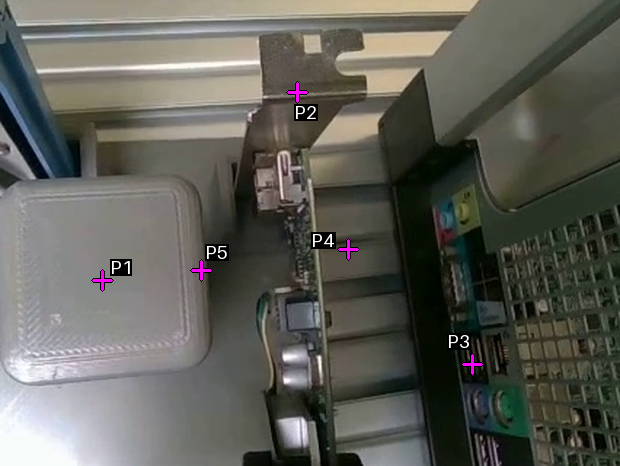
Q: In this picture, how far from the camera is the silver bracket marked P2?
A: 11cm
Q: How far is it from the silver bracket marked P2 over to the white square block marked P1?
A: 5cm
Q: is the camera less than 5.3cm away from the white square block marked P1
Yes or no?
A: no
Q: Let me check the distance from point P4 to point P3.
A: 7cm
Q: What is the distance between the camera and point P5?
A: 8cm
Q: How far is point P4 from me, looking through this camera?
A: 24cm
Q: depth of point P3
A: 22cm
